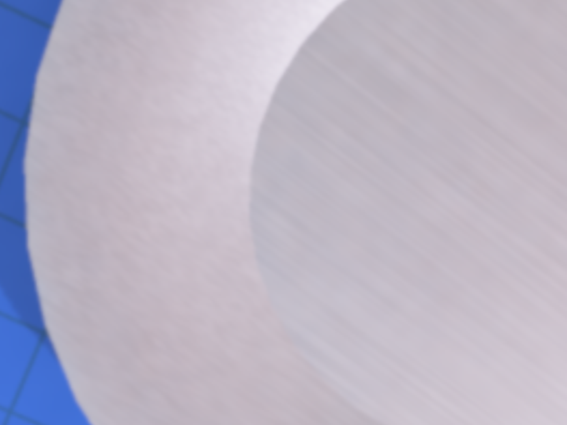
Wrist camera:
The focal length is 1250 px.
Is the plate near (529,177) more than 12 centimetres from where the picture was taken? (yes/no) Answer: yes
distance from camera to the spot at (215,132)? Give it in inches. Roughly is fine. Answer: 11 inches
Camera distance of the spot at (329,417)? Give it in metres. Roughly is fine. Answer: 0.29 metres
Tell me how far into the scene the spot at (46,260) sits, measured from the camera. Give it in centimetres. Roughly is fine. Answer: 27 centimetres
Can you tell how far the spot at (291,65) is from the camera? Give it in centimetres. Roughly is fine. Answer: 27 centimetres
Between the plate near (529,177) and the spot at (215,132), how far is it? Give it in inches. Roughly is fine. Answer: 3 inches
